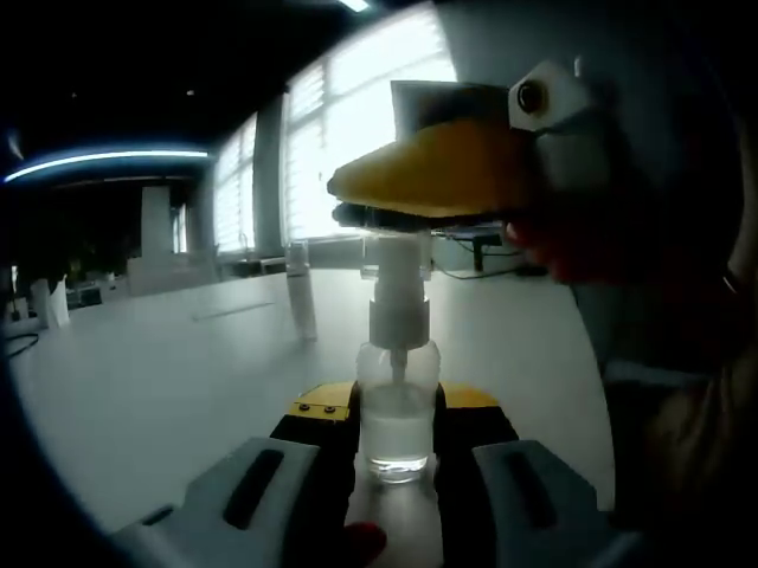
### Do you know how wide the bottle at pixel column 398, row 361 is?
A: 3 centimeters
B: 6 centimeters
A: 3 centimeters

